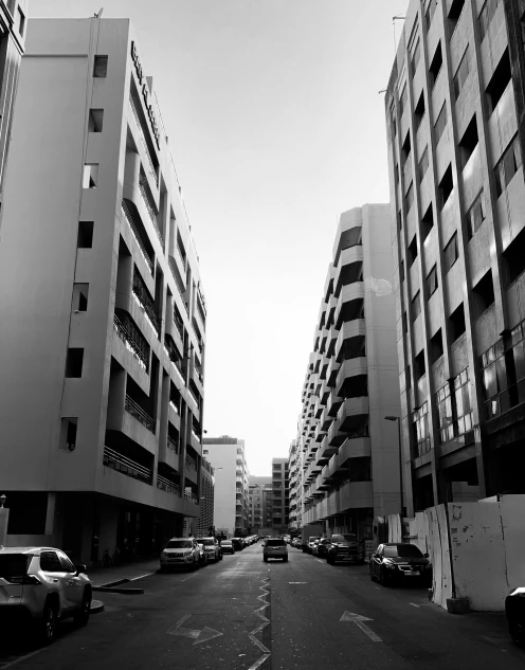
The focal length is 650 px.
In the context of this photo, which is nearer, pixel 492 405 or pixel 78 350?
pixel 492 405

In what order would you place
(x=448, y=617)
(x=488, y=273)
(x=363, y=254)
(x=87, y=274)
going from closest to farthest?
1. (x=448, y=617)
2. (x=488, y=273)
3. (x=87, y=274)
4. (x=363, y=254)

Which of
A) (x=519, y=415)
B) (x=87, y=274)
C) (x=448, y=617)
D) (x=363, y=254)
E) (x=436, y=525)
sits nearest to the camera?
(x=448, y=617)

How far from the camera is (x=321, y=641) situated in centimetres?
1078

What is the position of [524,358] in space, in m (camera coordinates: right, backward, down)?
(8.61, -21.47, 0.77)

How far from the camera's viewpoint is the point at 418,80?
1459 inches

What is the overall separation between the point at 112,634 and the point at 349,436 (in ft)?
158

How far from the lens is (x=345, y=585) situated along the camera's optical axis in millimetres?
23053

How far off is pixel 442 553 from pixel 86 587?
8.54m

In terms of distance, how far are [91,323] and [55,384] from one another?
339 centimetres

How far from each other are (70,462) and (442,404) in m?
17.9

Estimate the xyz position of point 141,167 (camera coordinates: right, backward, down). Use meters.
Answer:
(-7.54, -40.50, -10.40)

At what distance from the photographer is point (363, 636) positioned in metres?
11.3

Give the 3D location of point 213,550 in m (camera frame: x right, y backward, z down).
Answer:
(-3.30, -43.52, 14.47)

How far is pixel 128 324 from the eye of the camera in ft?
122

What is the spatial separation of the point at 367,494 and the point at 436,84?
100.0ft

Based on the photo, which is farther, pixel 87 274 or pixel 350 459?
pixel 350 459

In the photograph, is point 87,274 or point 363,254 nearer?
point 87,274

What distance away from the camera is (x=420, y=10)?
119 ft

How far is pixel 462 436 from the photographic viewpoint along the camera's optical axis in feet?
92.3

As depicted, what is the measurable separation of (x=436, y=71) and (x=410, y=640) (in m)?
31.1

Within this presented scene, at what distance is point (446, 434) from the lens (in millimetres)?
31281

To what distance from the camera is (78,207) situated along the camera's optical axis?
33.2 m
